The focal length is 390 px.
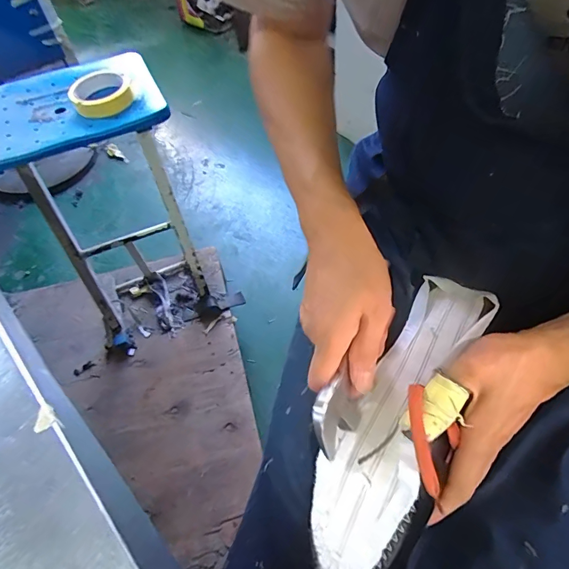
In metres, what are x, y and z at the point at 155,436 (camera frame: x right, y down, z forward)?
(-0.269, 0.316, 0.820)

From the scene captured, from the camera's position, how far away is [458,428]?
0.991 feet

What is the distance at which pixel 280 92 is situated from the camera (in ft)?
1.250

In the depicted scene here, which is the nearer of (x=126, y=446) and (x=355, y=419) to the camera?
(x=355, y=419)

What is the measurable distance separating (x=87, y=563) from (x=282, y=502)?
0.170m

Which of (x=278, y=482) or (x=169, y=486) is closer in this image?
(x=278, y=482)

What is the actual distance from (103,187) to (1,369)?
1411 mm

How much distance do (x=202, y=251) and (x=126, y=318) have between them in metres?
0.269

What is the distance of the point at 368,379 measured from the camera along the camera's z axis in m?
0.324

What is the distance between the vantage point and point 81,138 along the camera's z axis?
596 mm

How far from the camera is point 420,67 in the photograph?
30.4 centimetres

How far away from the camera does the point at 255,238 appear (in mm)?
1303

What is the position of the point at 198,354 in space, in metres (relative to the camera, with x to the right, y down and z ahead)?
(-0.202, 0.166, 0.933)

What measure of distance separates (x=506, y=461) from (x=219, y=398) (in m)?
0.629

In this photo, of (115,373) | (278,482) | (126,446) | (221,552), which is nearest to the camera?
(278,482)

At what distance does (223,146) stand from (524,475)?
5.158 ft

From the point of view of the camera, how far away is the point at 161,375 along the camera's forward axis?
0.906 meters

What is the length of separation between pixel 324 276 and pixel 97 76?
1.824ft

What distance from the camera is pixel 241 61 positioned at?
7.060 feet

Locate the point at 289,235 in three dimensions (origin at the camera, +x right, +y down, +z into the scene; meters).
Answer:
(0.015, -0.160, 1.283)

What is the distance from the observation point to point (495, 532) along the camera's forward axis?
0.317 m

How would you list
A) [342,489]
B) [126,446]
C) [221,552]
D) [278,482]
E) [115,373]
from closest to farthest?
1. [342,489]
2. [278,482]
3. [221,552]
4. [126,446]
5. [115,373]

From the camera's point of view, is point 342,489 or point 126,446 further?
point 126,446
